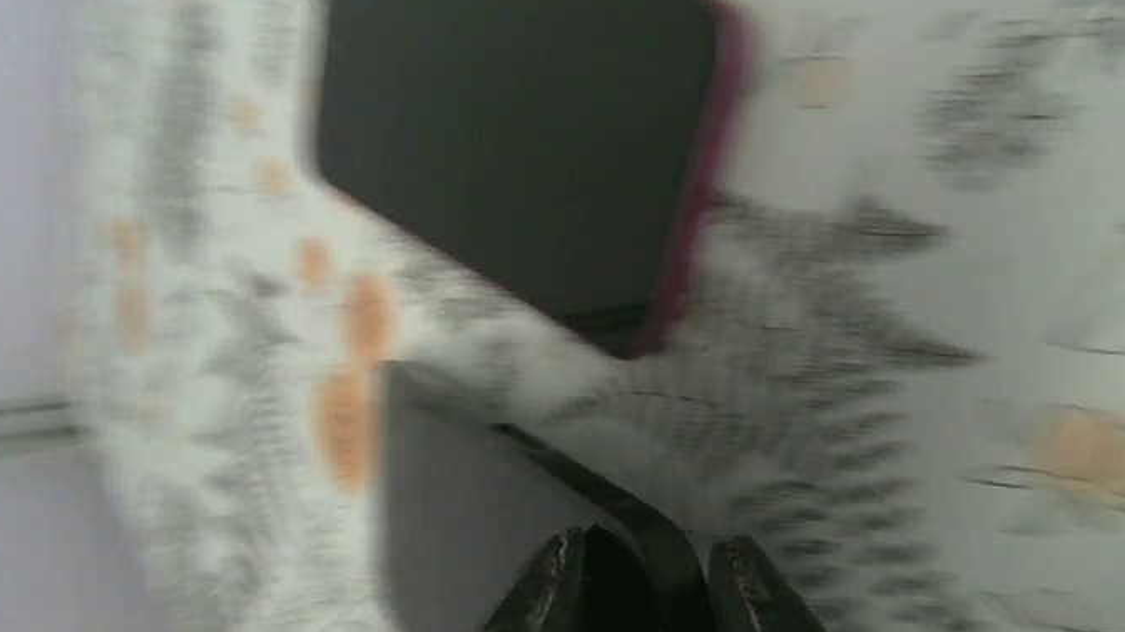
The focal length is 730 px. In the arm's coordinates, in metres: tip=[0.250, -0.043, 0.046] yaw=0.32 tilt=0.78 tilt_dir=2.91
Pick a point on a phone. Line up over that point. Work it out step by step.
Phone: pixel (530, 89)
Where the gripper would land: (803, 498)
Gap right in the picture ≈ -0.059 m
Gap up in the picture ≈ 0.080 m
Picture right, in the arm's axes = (cos(yaw), sin(yaw)) = (cos(0.32), sin(0.32)) = (0.949, 0.315)
Picture up, in the arm's axes = (-sin(yaw), cos(yaw)) = (-0.315, 0.949)
Move = gap right · picture right + gap up · picture up = -0.059 · (0.949, 0.315) + 0.080 · (-0.315, 0.949) = (-0.081, 0.057) m
New position = tip + move = (0.250, -0.043) + (-0.081, 0.057) = (0.169, 0.014) m
Length of the move = √((-0.081)² + 0.057²) = 0.099 m
Lined up before moving (within 0.02 m)? 0.099 ≥ 0.02, so no
